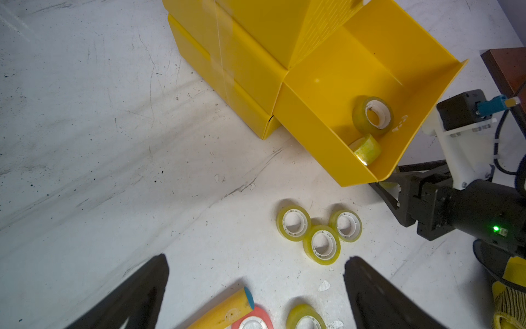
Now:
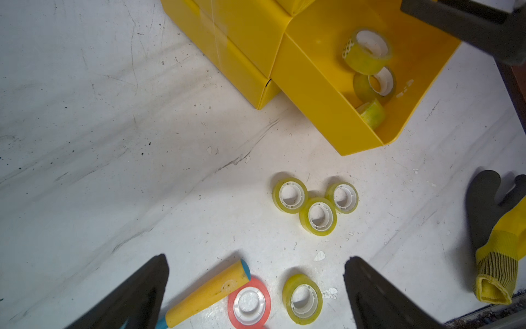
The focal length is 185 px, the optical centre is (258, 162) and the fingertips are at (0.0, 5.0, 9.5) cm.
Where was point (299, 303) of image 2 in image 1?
out of view
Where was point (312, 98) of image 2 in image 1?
[311, 135]
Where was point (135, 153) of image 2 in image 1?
[149, 181]
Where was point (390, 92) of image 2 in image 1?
[387, 126]
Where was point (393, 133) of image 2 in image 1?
[387, 169]
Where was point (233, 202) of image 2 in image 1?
[238, 228]
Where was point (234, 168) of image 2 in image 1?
[240, 195]
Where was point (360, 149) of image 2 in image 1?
[356, 182]
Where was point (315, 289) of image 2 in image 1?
[320, 321]
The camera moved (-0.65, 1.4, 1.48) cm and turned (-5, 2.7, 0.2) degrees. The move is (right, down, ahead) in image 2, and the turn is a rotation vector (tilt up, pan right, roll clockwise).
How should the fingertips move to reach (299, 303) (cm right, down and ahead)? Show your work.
In image 1: out of view, so can't triangulate
Estimated depth ~ 24.4 cm
Right of the camera ~ 5.4 cm
Down from the camera ~ 17.5 cm
From the fingertips = (right, down, depth) - fingertips = (5.4, 17.5, 24.4) - (0.0, 5.0, 9.5) = (5.4, 12.5, 14.9) cm
Is that point where the fingertips would close? no
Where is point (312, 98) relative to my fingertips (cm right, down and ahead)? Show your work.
In image 1: (311, 135)
Lens distortion: small, but non-square pixels can throw off triangulation
Estimated depth ~ 17.6 cm
Right of the camera ~ 5.2 cm
Down from the camera ~ -5.7 cm
From the fingertips = (right, down, depth) - fingertips = (5.2, -5.7, 17.6) - (0.0, 5.0, 9.5) = (5.2, -10.7, 8.1) cm
Is that point where the fingertips would close? no
